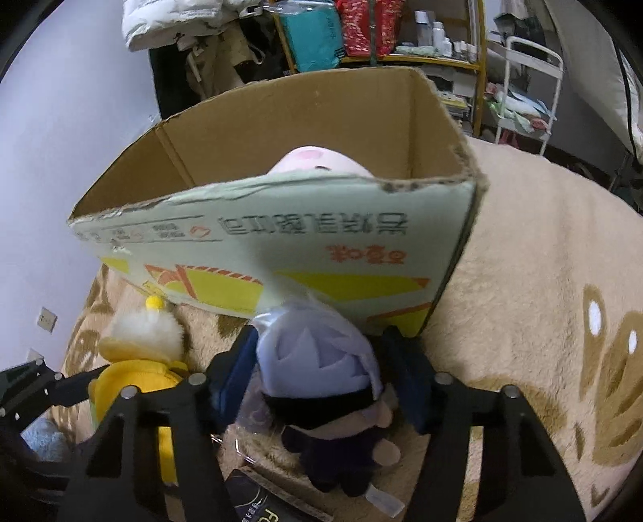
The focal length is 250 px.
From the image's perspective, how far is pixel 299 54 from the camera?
0.608m

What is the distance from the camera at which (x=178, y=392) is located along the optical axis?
0.222ft

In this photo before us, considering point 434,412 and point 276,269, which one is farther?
point 276,269

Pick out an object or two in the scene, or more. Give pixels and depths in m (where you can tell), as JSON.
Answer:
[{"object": "fuzzy tan blanket", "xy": [542, 301]}, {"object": "plush doll", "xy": [317, 373], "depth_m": 0.090}, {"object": "pink plush", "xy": [317, 159], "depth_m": 0.126}]

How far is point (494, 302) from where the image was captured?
5.37 inches

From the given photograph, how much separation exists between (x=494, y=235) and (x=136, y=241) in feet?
0.789

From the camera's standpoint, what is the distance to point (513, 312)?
0.130 m

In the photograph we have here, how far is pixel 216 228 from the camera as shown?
0.075 m

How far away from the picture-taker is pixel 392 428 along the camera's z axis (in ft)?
0.371

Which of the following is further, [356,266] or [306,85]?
[306,85]

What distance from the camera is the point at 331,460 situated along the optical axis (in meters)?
0.089

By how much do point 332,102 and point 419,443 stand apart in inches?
9.12

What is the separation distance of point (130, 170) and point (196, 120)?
0.256ft

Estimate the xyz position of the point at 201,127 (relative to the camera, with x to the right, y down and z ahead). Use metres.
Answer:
(-0.111, -0.130, 0.186)

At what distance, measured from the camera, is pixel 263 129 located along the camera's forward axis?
0.183m

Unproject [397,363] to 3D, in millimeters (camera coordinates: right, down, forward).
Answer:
(31, 39, 91)

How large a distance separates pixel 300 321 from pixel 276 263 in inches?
1.02

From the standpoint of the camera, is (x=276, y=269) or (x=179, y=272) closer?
(x=276, y=269)
